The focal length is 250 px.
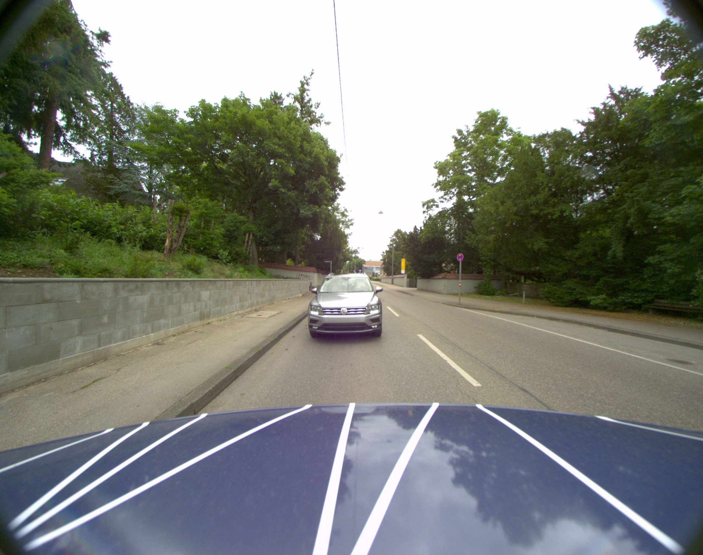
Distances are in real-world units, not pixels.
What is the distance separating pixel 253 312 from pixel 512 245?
1465cm

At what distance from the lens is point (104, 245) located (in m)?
6.93

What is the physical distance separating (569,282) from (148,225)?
20.0 metres

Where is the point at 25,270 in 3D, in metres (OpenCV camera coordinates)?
(-5.76, -0.18, 4.34)

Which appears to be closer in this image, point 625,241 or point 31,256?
point 31,256

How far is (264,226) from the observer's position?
18.1 m

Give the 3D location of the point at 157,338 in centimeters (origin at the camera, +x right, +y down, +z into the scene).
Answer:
(-392, 116, 494)

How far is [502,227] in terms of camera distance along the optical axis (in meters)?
14.0

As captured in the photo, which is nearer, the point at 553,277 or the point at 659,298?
the point at 659,298

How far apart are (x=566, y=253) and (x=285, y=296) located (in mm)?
15754

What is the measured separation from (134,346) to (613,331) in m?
12.7

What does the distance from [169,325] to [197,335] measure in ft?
2.91

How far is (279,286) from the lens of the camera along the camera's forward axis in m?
13.0

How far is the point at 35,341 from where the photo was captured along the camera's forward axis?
3.03 m

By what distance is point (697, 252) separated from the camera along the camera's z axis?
1005cm

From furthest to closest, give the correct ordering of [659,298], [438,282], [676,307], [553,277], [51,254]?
[438,282]
[553,277]
[659,298]
[676,307]
[51,254]

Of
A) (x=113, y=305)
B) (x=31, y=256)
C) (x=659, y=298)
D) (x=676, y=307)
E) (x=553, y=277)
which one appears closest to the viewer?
(x=113, y=305)

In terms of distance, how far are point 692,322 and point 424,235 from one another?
17.1 meters

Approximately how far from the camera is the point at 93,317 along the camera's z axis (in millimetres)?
3704

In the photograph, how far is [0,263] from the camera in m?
4.26

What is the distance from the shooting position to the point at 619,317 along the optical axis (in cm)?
1058

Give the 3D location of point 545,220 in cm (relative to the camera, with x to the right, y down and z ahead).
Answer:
(1074, -334, 1374)

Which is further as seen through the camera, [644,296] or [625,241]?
[644,296]
